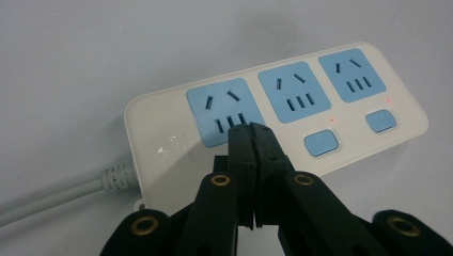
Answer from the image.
**Question:** i wonder if the small blue switch near (322, 143) is wider than 3 centimeters
Reply YES or NO.
**Answer:** NO

**Question:** distance from the power strip near (329, 96) to the small blue switch near (322, 143)?
**Answer:** approximately 3.0 centimeters

**Question:** What is the distance between the camera and the small blue switch near (322, 143)?
**Answer:** approximately 12.2 centimeters

